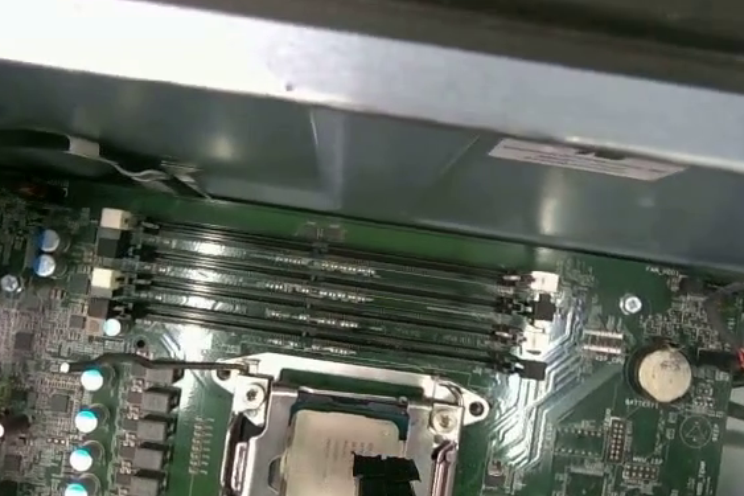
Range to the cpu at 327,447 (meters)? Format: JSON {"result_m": 0.188}
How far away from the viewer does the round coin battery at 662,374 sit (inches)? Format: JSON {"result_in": 7.6}
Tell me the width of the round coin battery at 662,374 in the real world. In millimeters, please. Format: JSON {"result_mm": 23}
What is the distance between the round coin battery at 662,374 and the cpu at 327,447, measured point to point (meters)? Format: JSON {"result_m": 0.127}
